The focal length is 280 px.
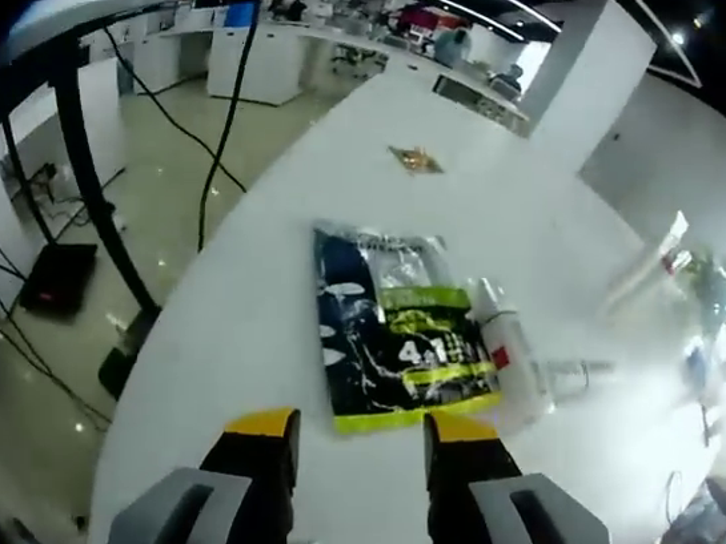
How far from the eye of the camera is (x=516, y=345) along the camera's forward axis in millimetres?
169

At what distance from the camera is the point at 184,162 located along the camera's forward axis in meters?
1.406

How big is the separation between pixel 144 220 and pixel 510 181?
1489 mm

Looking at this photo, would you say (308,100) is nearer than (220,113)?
No

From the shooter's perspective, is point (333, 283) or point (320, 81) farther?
point (320, 81)

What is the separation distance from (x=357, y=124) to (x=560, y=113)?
2.484 m

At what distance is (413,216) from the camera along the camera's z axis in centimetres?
27.5

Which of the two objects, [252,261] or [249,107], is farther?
[249,107]

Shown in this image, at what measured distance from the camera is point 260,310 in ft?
0.550

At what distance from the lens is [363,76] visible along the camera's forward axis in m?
3.462

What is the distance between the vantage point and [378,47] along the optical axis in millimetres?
1868

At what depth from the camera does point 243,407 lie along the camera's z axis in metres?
0.128

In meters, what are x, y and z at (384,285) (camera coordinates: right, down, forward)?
(0.015, 0.010, 0.203)

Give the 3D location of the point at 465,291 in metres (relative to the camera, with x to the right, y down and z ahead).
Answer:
(0.083, 0.016, 0.217)

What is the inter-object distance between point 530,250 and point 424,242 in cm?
16.8

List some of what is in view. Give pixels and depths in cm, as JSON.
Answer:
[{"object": "flat glossy sachet", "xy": [398, 331], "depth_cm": 17.7}]

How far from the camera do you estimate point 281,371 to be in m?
0.147

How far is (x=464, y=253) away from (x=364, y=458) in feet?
0.668
